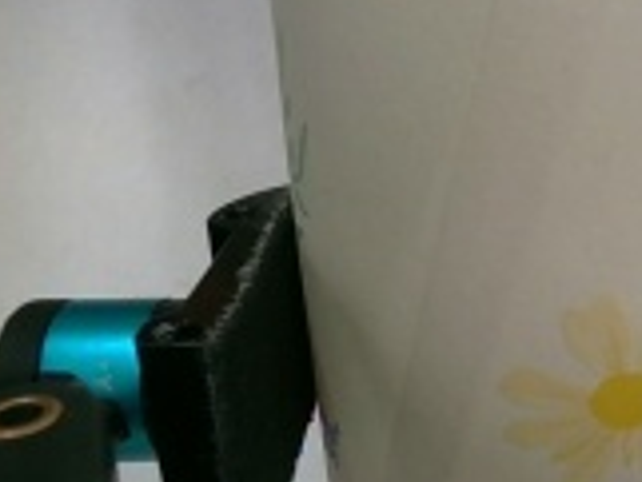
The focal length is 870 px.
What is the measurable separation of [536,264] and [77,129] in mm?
214

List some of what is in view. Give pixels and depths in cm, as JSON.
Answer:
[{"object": "daisy-printed paper cup", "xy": [600, 217], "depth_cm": 6.0}]

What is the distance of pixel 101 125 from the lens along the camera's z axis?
10.16 inches

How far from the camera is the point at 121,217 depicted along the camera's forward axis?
23.6 cm

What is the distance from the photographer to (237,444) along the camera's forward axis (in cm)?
7.8

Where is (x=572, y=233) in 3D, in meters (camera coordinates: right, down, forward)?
(0.018, -0.001, 0.061)

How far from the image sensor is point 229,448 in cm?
7.7

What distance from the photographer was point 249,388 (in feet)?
0.267

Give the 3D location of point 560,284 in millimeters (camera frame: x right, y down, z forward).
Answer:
(18, 3, 62)

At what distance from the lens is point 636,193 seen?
59mm

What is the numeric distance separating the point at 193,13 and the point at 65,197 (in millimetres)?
83

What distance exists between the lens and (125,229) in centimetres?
23.3

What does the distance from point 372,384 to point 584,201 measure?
0.026 metres

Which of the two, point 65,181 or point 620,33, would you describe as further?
point 65,181

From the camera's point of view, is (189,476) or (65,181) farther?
(65,181)

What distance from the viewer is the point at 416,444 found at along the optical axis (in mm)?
72

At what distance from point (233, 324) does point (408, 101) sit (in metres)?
0.027

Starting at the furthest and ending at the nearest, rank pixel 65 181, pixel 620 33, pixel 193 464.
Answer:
pixel 65 181
pixel 193 464
pixel 620 33
